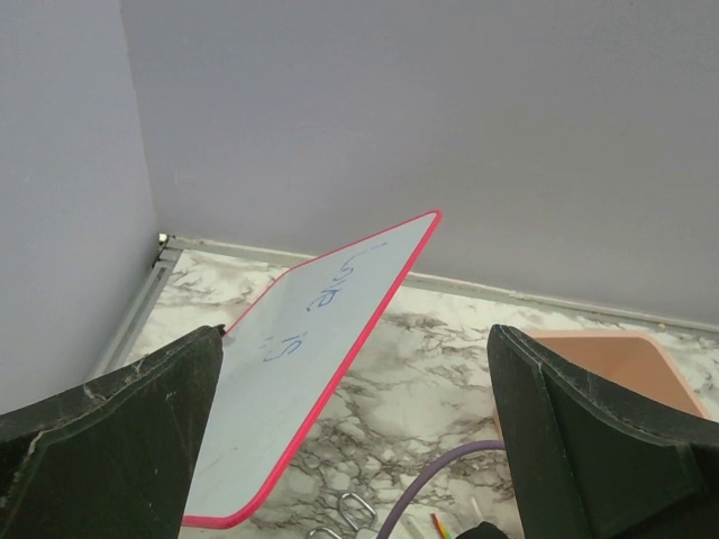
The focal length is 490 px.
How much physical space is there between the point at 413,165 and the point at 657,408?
25.51 inches

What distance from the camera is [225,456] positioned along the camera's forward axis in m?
0.365

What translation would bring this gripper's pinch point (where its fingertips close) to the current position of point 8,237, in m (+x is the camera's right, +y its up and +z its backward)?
(-0.321, 0.050, -0.307)

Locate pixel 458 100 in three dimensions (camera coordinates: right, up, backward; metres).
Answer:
(0.132, 0.223, -0.636)

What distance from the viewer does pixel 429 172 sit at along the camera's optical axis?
711 millimetres

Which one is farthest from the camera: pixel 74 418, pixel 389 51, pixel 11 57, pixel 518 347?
pixel 389 51

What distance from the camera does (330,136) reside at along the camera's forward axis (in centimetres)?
68.6

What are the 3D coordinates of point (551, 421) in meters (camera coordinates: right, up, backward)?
(0.039, -0.031, -0.096)

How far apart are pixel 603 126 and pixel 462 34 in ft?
0.765

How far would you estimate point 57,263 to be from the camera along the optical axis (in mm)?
541

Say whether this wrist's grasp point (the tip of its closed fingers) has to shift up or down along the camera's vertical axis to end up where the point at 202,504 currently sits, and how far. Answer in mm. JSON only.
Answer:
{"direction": "down", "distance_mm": 134}

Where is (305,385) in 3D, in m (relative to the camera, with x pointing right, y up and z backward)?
(-0.043, -0.093, -0.391)

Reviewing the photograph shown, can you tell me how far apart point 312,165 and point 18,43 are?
0.368 metres

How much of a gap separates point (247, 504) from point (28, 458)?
259 mm

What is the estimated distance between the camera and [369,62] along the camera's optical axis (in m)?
0.613

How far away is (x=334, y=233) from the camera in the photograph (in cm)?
80.0

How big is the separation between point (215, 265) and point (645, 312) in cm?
76.8

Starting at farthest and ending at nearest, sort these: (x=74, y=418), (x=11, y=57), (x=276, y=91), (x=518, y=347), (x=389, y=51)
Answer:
(x=276, y=91), (x=389, y=51), (x=11, y=57), (x=518, y=347), (x=74, y=418)

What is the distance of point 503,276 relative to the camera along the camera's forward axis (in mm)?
838

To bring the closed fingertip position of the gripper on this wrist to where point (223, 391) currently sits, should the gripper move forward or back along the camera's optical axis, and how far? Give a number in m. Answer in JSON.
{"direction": "forward", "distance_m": 0.344}

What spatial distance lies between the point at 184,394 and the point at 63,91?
51.1cm

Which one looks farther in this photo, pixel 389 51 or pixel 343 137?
pixel 343 137

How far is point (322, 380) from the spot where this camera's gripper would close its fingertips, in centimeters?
24.2

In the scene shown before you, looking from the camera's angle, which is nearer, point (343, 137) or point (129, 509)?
point (129, 509)

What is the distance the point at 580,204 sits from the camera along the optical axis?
2.390ft

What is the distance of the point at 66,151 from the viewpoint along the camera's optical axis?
526 mm

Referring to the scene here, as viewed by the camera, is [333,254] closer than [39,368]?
No
